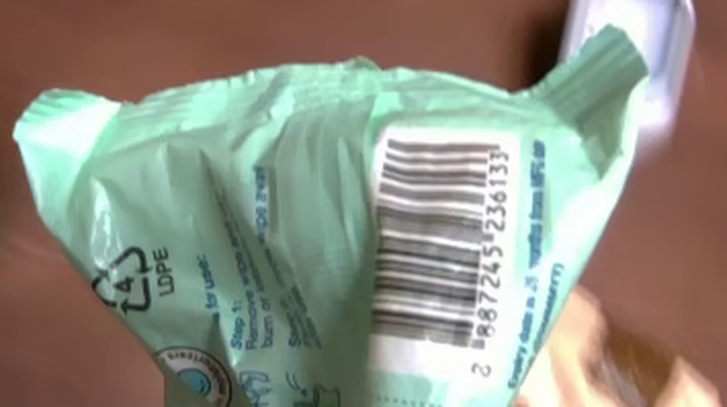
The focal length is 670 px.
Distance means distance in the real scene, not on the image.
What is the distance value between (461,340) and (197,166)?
0.039 m

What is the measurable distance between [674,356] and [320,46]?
1.204ft

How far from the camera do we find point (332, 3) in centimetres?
53.3

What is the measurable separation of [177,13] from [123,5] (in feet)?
0.126

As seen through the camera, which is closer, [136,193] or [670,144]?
[136,193]

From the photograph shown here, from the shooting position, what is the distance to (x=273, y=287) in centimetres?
8.2

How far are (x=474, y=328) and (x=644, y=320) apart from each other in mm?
505

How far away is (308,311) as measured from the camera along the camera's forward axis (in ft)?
0.262

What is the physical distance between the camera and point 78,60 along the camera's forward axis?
18.32 inches

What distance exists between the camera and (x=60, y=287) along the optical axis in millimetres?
418

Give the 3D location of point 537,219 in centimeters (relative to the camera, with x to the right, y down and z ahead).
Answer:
(2.0, 0.2, 7.8)

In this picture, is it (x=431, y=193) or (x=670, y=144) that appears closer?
(x=431, y=193)

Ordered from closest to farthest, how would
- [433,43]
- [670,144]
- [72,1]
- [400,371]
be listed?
[400,371] → [72,1] → [433,43] → [670,144]

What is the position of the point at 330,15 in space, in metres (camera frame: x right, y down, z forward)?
(-0.026, -0.146, 0.529)

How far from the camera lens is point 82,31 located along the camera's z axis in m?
0.472

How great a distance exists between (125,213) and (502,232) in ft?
0.158

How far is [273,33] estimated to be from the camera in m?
0.512

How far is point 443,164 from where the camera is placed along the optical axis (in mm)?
78

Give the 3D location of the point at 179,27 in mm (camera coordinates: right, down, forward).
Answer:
(-136, -129, 492)

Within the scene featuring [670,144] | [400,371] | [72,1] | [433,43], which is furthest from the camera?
[670,144]

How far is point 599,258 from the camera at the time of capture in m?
0.533

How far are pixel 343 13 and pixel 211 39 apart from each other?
0.106 metres

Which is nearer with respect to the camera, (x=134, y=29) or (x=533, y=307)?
(x=533, y=307)
